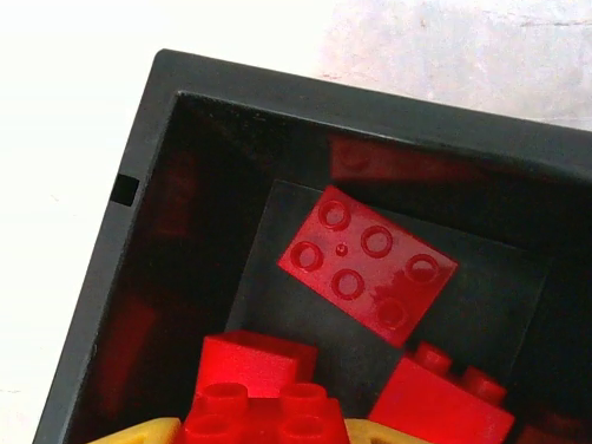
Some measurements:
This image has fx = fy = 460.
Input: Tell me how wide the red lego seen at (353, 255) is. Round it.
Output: 3cm, roughly.
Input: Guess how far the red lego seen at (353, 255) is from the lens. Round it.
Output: That's 14cm.
